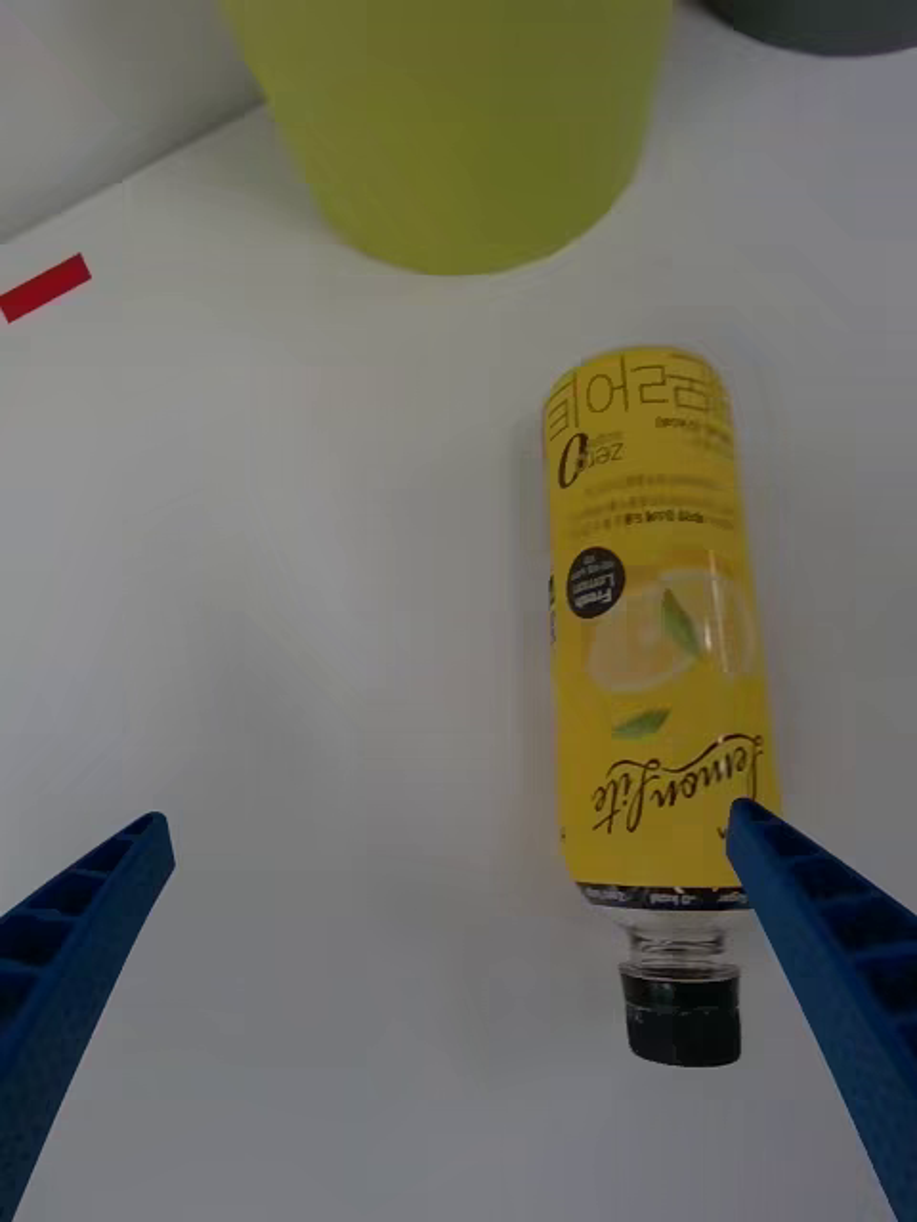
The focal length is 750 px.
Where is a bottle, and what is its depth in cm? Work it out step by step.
Position in the image: (652, 648)
Edges: (646, 347), (681, 1066)
Size in the image = √((681 - 646)² + (1066 - 347)²) = 720 px
True size ≈ 20.6 cm
Depth = focal length × true size / size in the image = 750 × 20.6 / 720 = 21.5 cm
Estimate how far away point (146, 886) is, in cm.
12.6
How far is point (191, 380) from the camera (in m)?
0.332
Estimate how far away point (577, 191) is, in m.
0.308
